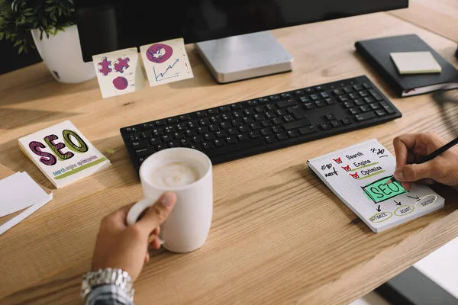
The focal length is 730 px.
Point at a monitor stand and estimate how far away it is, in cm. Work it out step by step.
Location: (244, 56)
Endpoints: (201, 56), (291, 56)
Span in the image = 291 - 201 = 90 px
True span ≈ 15.5 cm
Depth = focal length · true span / span in the image = 730 · 15.5 / 90 = 125.7 cm
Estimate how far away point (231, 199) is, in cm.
102.4
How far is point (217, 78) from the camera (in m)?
1.231
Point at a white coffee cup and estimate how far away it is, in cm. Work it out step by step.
Location: (188, 200)
Endpoints: (172, 148), (186, 252)
Span in the image = √((186 - 172)² + (252 - 148)²) = 105 px
True span ≈ 13.1 cm
Depth = focal length · true span / span in the image = 730 · 13.1 / 105 = 91.1 cm
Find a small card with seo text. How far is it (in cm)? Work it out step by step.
Location: (62, 153)
Endpoints: (19, 139), (109, 165)
Span in the image = √((109 - 19)² + (165 - 139)²) = 94 px
True span ≈ 13.8 cm
Depth = focal length · true span / span in the image = 730 · 13.8 / 94 = 107.2 cm
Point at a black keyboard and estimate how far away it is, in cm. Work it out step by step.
Location: (265, 121)
Endpoints: (127, 144), (391, 103)
Span in the image = √((391 - 127)² + (144 - 103)²) = 267 px
True span ≈ 40.8 cm
Depth = focal length · true span / span in the image = 730 · 40.8 / 267 = 111.6 cm
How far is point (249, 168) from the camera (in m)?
1.070
